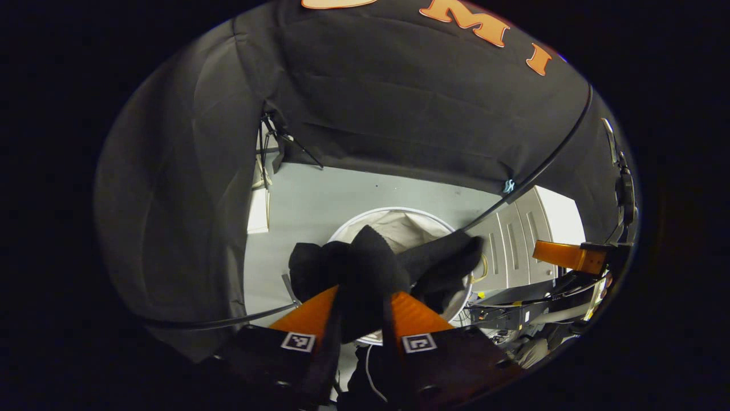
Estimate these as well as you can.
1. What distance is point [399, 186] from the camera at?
1094mm
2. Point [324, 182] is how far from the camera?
996mm
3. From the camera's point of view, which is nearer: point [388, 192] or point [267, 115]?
point [267, 115]
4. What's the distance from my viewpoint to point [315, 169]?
1011mm
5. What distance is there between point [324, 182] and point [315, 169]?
114mm
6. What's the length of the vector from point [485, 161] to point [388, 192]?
615mm
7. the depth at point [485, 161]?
836mm
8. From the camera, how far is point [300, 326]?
75mm
